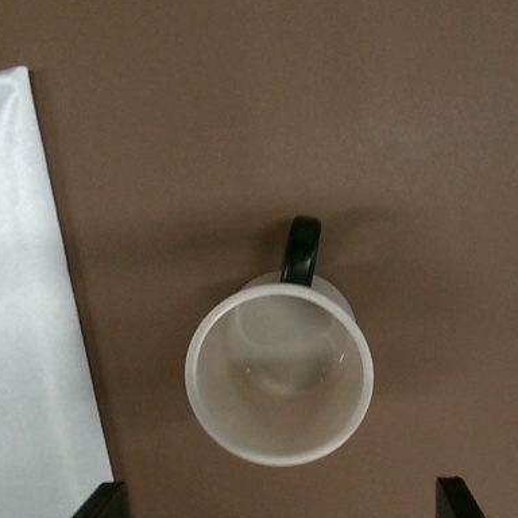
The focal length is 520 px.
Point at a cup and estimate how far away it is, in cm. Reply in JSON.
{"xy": [278, 356], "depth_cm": 35.0}
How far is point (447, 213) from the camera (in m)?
0.329
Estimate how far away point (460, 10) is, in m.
0.305
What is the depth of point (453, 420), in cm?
35.6
